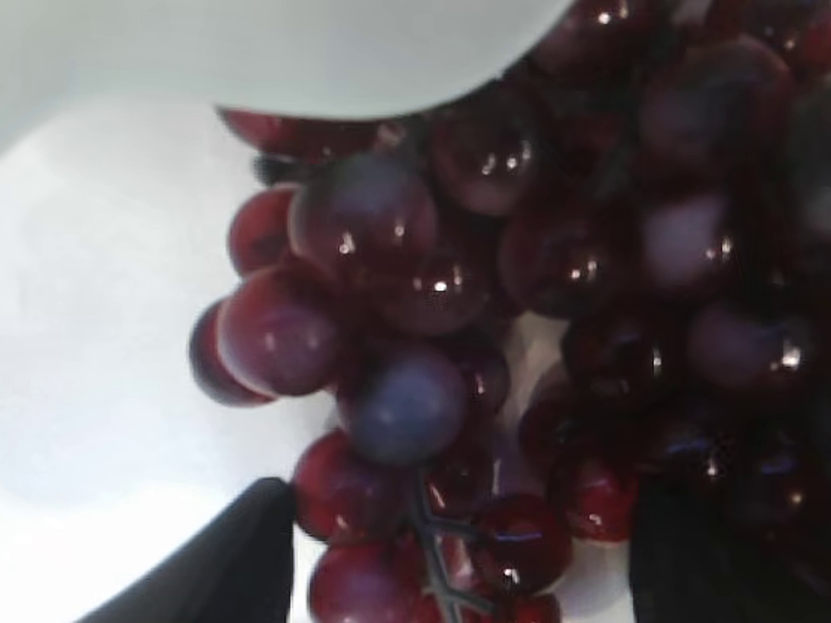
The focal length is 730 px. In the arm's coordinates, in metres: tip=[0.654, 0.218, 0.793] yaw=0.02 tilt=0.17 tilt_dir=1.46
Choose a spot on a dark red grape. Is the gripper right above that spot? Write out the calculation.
Dark red grape: at (285, 342)
Going straight down, the gripper lands at: (462, 526)
Gap right in the picture ≈ -0.023 m
Gap up in the picture ≈ 0.035 m
Picture right, in the arm's axes = (cos(yaw), sin(yaw)) = (cos(0.02), sin(0.02)) = (1.000, 0.020)
Picture up, in the arm's axes = (-sin(yaw), cos(yaw)) = (-0.020, 1.000)
Move = gap right × picture right + gap up × picture up = -0.023 × (1.000, 0.020) + 0.035 × (-0.020, 1.000) = (-0.024, 0.035) m
New position = tip + move = (0.654, 0.218) + (-0.024, 0.035) = (0.630, 0.253) m
Length of the move = √((-0.024)² + 0.035²) = 0.042 m
Lined up (within 0.02 m)? 0.042 ≥ 0.02, so no
